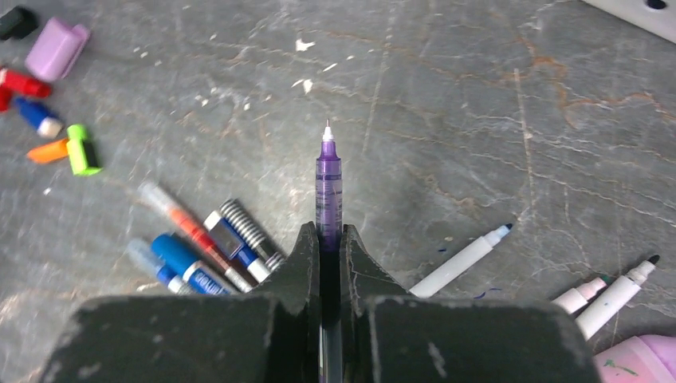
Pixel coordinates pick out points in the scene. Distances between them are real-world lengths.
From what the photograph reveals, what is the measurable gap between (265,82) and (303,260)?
151 millimetres

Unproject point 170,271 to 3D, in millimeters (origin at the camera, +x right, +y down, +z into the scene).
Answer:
(-109, 52, 226)

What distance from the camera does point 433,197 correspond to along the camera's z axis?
0.19 metres

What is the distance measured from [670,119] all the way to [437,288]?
0.14 metres

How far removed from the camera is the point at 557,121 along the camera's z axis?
0.18m

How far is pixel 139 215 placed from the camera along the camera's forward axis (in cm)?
24.2

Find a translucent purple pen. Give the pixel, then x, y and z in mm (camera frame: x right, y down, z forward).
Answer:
[328,183], at (-3, -4, 141)

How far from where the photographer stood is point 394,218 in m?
0.20

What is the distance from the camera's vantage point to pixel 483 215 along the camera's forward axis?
187 mm

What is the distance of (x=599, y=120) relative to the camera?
0.566ft

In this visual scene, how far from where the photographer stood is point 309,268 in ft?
0.31

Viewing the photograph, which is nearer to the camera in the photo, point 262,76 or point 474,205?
point 474,205

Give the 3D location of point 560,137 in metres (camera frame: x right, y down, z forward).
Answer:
(0.116, -0.028, 0.177)

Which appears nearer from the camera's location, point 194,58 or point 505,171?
point 505,171

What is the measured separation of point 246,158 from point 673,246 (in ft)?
0.76

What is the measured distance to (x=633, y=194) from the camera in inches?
6.68

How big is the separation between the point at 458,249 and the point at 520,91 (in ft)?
0.30

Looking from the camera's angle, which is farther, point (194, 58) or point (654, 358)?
point (194, 58)
